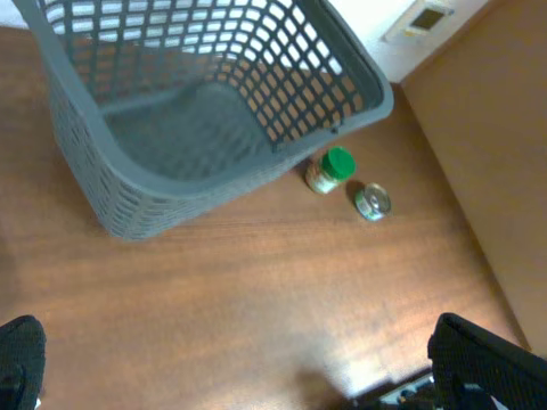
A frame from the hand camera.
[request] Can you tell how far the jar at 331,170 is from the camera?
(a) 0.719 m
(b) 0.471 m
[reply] (a)
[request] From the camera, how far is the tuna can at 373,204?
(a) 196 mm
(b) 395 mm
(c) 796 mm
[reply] (c)
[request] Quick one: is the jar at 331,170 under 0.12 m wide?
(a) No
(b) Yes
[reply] (b)
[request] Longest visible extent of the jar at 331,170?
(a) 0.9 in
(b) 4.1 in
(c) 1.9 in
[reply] (b)
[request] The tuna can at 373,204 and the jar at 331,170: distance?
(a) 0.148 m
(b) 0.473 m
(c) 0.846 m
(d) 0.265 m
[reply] (a)
